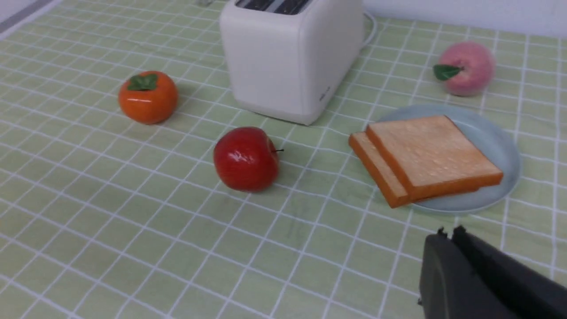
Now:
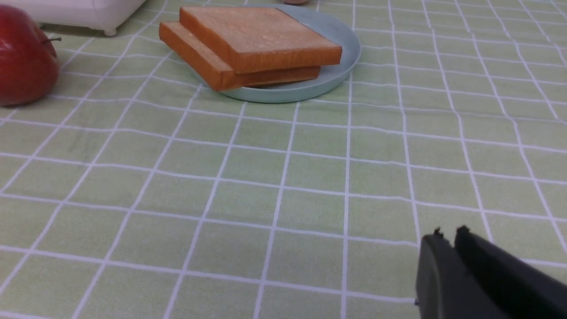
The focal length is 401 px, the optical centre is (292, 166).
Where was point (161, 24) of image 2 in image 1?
[351, 134]
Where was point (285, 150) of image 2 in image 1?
hidden
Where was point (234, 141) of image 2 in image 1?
[402, 249]
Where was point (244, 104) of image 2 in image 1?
[411, 212]
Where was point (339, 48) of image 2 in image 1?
[500, 173]
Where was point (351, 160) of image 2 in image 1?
hidden
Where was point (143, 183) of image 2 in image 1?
[336, 276]
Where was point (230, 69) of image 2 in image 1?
[406, 193]
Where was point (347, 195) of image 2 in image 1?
out of view
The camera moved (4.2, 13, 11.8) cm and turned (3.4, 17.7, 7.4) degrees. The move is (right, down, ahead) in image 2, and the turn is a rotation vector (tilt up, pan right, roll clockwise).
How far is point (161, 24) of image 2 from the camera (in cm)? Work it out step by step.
Same point in image 1: (351, 134)
Lens distortion: small
Without the rotation = (351, 134) rotated by (-3.4, -17.7, -7.4) degrees = (223, 159)
Shift in y = 159 - 24 = 135 px
Pixels from centre = 159 - 166 = -7 px
Depth = (focal length * move down - pixels from centre * move ahead) / shift = (401 * 13 - (-7) * 11.8) / 135 = (5213 - (-82.6)) / 135 = 5295.6 / 135 = 39.2 cm
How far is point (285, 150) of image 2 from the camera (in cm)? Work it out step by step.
Same point in image 1: hidden, so can't triangulate
Estimated depth ~ 32.6 cm
